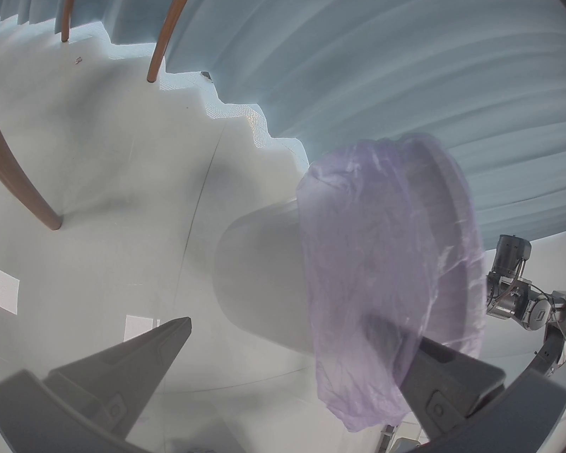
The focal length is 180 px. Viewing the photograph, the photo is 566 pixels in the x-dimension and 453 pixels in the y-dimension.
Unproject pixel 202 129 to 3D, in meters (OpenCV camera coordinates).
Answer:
(-0.218, -0.266, 0.438)

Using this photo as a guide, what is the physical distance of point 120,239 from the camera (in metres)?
0.272

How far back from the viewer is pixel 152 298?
0.296 metres

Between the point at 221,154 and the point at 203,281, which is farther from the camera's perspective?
the point at 221,154

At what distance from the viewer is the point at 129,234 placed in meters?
0.287

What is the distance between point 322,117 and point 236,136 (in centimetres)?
28.7

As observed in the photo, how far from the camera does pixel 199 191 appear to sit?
16.06 inches

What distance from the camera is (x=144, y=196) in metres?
0.318

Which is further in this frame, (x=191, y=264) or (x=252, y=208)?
(x=252, y=208)

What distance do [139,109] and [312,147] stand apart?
0.579m

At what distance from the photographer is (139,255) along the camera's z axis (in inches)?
11.54

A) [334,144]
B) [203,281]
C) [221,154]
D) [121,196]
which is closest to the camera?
[121,196]

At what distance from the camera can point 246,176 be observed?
516 mm

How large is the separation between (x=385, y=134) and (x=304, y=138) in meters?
0.286

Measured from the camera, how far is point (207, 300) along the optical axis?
0.382m

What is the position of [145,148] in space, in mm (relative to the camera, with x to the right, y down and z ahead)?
(-306, -178, 328)

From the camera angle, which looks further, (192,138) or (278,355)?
(278,355)

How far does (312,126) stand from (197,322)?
67.6cm

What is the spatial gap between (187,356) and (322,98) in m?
0.742

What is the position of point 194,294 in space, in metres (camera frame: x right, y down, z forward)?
(-0.192, 0.149, 0.361)

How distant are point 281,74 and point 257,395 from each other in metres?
0.945

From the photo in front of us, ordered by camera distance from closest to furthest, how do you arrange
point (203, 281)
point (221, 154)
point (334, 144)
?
point (203, 281), point (221, 154), point (334, 144)

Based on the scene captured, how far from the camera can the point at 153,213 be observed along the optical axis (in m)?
0.327
